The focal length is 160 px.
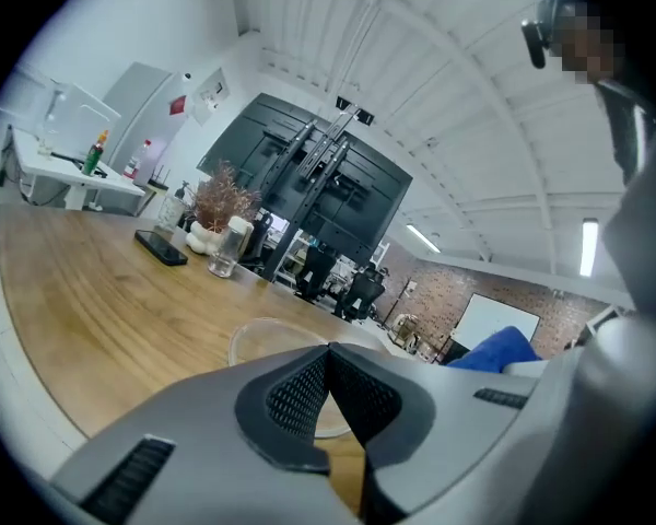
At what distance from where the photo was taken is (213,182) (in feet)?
1.339

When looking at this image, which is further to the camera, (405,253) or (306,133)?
(405,253)

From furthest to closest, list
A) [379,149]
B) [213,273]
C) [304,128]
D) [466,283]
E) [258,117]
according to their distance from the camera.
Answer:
[466,283]
[379,149]
[258,117]
[304,128]
[213,273]

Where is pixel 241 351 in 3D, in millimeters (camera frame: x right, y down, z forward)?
(-126, 129, 206)

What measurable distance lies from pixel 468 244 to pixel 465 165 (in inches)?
92.43

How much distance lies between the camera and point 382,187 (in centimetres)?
92.0

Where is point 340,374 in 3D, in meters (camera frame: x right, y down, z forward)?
(0.007, 0.066, 0.086)

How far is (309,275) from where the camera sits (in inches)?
98.73

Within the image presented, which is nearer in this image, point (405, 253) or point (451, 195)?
point (451, 195)

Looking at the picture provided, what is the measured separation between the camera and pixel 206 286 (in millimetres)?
316

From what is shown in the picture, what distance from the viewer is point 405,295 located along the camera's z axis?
4.555m

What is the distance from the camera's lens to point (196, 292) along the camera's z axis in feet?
0.897

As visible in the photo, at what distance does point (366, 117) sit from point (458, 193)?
2.397 meters

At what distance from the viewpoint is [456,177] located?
1975mm

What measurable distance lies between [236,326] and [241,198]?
36.0cm

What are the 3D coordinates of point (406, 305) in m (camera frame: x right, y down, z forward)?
(2.222, 1.225, 4.359)

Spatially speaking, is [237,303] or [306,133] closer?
[237,303]

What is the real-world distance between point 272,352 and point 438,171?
302.6 cm

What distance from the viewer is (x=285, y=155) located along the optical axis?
0.710 m

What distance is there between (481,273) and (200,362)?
187.79 inches

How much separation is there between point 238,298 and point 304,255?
293.0cm

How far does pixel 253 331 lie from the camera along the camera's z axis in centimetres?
26.4

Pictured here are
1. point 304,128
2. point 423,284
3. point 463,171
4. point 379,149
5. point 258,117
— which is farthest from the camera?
point 423,284
